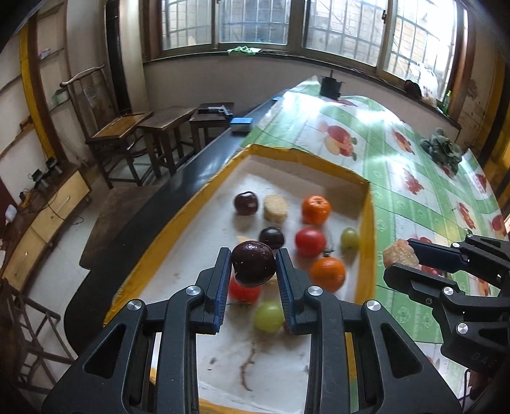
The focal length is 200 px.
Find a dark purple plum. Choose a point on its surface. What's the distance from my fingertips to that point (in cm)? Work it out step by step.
Where the fingertips would meet: at (252, 259), depth ≈ 13.1 cm
Dark purple plum: at (253, 263), depth ≈ 11.1 cm
Ahead = object depth - fingertip depth = 11.1 - 13.1 = -2.0 cm
Right of the fingertips ≈ 0.1 cm
Down from the fingertips ≈ -0.3 cm
Distance = √(ahead² + right² + down²) = √((-2.0)² + 0.1² + (-0.3)²) = 2.0 cm
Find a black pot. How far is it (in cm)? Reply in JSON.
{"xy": [330, 87], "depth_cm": 43.4}
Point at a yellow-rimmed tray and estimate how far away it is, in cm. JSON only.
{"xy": [369, 223], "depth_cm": 19.6}
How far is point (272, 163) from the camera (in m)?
0.290
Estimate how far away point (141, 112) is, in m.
1.237
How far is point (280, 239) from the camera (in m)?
0.198
